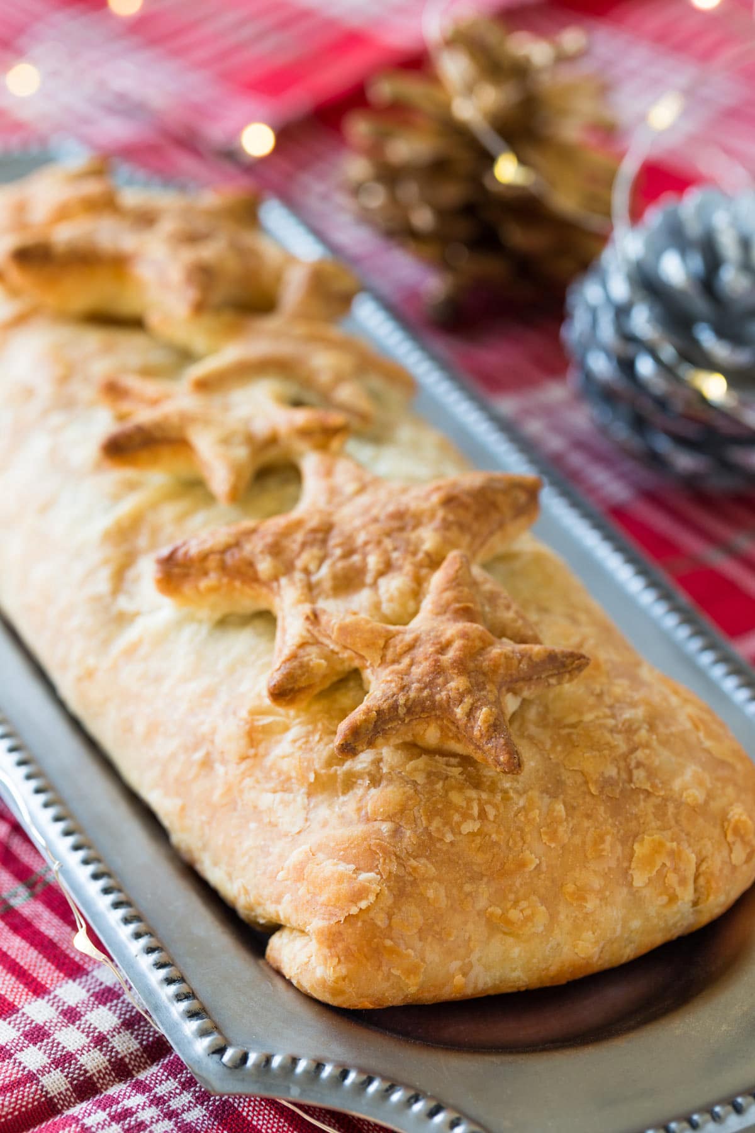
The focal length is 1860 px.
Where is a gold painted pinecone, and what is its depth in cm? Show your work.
Position in the image: (461, 170)
Edges: (458, 22), (518, 294)
Size in the image = √((518 − 458)² + (294 − 22)²) = 279 px
True size ≈ 7.5 cm
Distance from the camera = focal length × true size / size in the image = 1860 × 7.5 / 279 = 50.0 cm
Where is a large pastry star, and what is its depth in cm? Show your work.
Position in the image: (343, 558)
Edges: (180, 602), (536, 490)
Size in the image = √((536 − 180)² + (602 − 490)²) = 373 px
True size ≈ 6.7 cm
Distance from the camera = focal length × true size / size in the image = 1860 × 6.7 / 373 = 33.4 cm
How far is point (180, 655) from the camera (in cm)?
33.5
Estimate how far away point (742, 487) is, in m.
0.435
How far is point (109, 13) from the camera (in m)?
0.639
